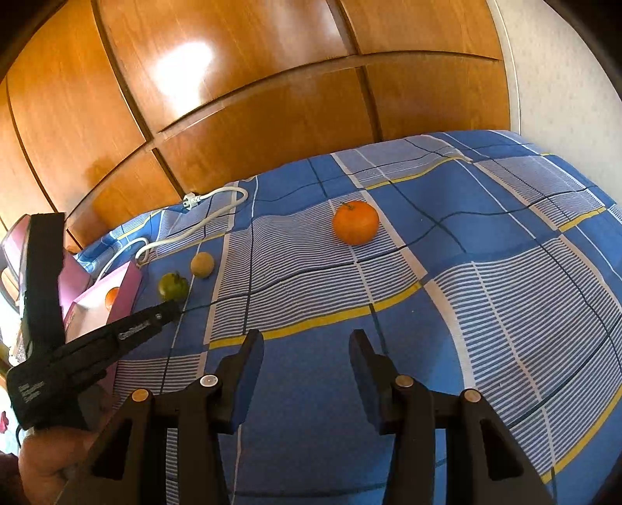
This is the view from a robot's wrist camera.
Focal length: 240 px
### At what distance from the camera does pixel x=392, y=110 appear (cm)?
34.3

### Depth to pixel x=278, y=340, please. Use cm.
15.7

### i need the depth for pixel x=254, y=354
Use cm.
9.9

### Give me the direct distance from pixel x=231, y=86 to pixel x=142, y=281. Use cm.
33.6

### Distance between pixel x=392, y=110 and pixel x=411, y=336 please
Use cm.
40.8

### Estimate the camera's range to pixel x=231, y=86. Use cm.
29.3

